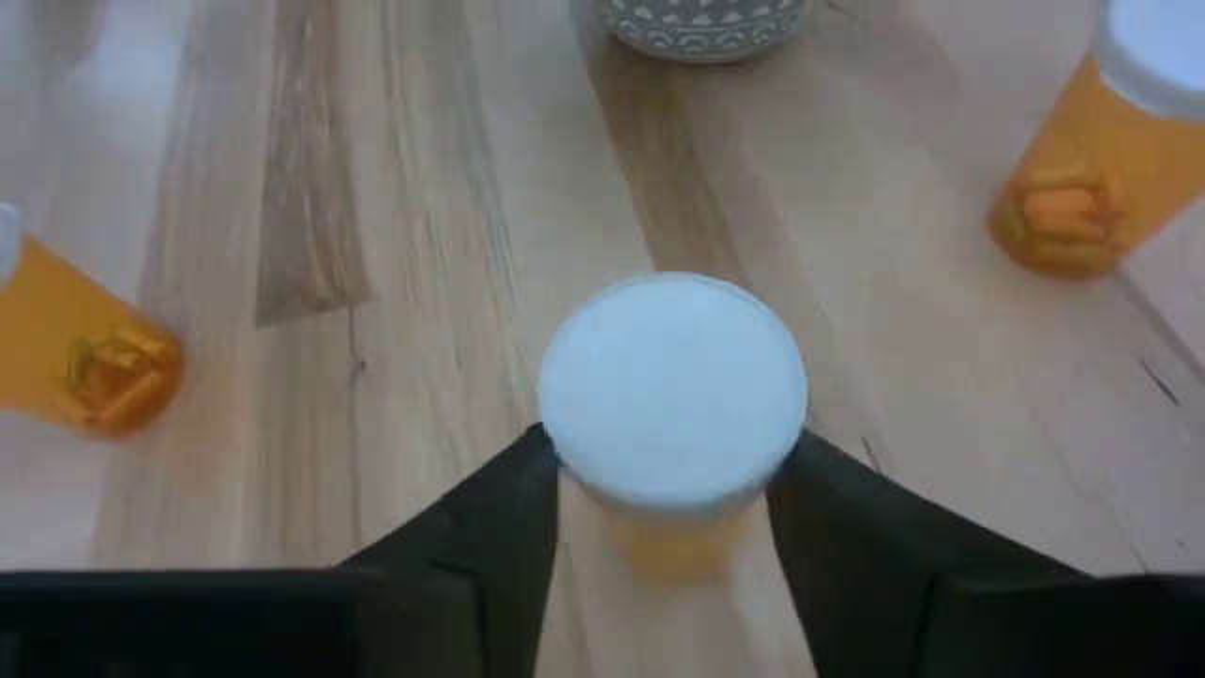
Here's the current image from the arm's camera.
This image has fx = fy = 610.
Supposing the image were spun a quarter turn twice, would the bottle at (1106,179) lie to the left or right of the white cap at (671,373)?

left

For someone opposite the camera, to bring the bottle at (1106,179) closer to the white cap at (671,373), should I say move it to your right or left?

right

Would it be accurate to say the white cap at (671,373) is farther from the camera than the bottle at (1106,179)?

no

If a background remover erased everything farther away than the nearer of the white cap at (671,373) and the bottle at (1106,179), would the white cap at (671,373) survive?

yes

